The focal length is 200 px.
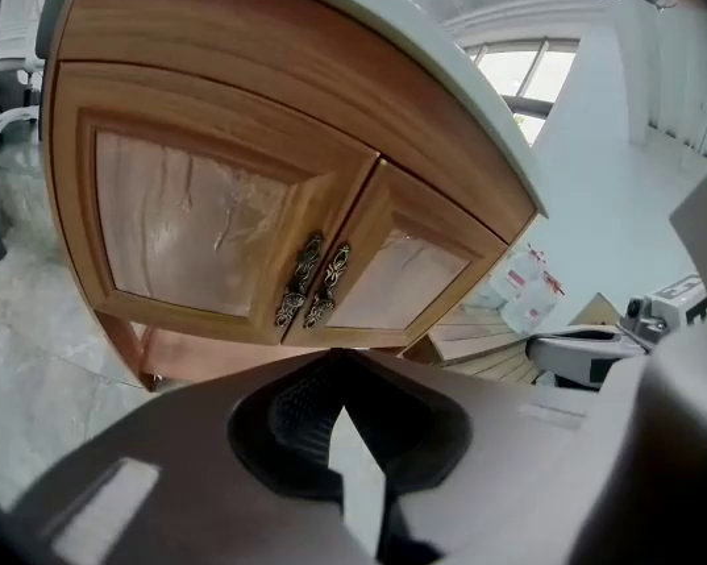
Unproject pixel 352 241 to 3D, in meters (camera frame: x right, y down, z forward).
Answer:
(-0.001, -0.037, 0.178)

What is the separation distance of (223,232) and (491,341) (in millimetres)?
1446

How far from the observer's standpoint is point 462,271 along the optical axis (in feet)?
0.931

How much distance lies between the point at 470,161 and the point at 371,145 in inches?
3.79

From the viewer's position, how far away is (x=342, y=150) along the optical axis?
0.117 metres

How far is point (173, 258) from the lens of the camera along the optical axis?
0.453 ft

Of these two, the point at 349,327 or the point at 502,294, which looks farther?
the point at 502,294

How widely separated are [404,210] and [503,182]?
0.123 m

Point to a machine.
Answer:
(590, 352)

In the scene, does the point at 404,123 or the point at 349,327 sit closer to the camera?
the point at 404,123

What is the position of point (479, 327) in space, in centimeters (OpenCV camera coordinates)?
(81.2, 30.3, 118.2)

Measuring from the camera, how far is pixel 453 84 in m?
0.089

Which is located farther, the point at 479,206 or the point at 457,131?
the point at 479,206

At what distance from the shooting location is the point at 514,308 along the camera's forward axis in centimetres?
147.9

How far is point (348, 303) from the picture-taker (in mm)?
253

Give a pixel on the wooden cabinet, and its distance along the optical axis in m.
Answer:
(220, 186), 0.112 m

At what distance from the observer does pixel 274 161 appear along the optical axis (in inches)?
4.35

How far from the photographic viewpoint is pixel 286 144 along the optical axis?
0.343 feet

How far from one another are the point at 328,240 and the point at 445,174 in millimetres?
119
